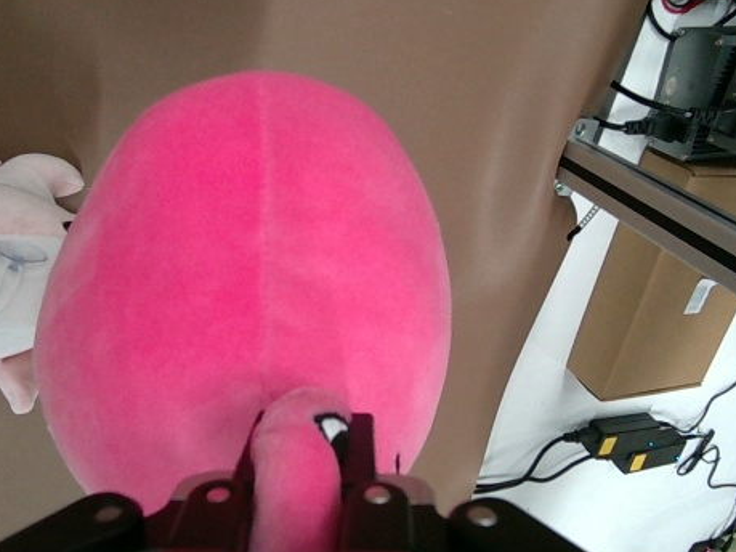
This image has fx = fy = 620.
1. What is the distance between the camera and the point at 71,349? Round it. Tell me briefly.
About 15cm.
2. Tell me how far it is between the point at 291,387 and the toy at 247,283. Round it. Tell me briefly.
My estimate is 3cm.
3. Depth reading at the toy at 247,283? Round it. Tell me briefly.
I'd say 15cm.
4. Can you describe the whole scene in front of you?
A large pink plush toy sits on a brown surface, with part of it, showing an eye, between the dark jaws of my gripper. Another plush, pale pink and white, is partly in view at the left edge. On the right, past a metal rail, there are a cardboard box, black cables and some dark electronic devices on a white surface.
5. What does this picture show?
It shows a gripper at a bright pink plush toy on a brown surface, with another plush on the left and a cardboard box and cables off to the right.
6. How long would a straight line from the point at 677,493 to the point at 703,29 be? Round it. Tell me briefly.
Around 79cm.
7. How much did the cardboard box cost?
I can't tell from the photo.
